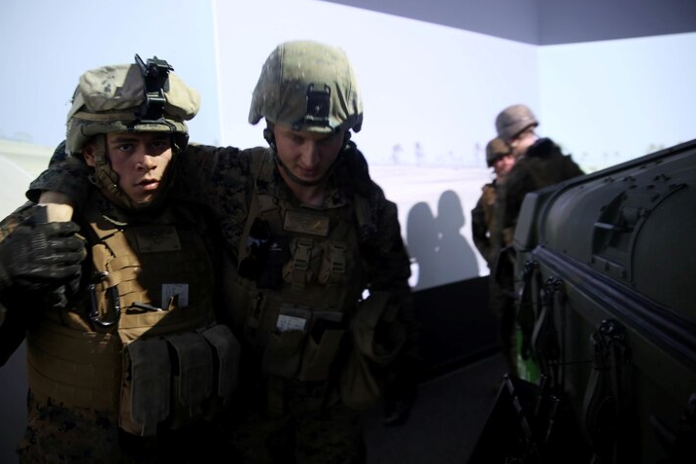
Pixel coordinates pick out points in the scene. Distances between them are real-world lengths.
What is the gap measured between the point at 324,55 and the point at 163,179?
63 cm

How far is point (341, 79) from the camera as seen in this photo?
141 centimetres

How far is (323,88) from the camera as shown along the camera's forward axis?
53.7 inches

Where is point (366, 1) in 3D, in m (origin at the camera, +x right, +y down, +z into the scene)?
(0.12, -1.41, 2.72)

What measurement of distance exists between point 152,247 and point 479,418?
243cm

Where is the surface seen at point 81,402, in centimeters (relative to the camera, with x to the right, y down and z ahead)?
(-68, 44, 116)

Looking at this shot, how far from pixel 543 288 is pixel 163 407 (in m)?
1.39

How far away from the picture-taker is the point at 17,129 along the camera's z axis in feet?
5.55

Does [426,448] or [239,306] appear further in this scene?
[426,448]

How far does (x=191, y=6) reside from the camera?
6.77 ft

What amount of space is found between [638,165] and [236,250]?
1550 millimetres

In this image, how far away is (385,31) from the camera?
2.81 m

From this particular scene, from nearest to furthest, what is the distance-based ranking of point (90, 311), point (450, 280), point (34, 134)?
point (90, 311) → point (34, 134) → point (450, 280)

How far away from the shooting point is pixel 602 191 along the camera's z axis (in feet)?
5.43

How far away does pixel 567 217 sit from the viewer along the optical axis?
183cm

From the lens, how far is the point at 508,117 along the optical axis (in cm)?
308

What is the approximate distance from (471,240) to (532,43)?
1.93 metres

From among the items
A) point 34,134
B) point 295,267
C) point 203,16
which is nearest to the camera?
point 295,267

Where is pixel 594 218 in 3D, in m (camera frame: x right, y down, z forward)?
(0.85, -0.05, 1.53)

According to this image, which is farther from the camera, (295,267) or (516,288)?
(516,288)

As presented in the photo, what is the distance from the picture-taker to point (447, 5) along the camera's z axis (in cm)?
322

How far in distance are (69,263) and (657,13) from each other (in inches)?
196

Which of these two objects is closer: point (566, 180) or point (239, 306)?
point (239, 306)
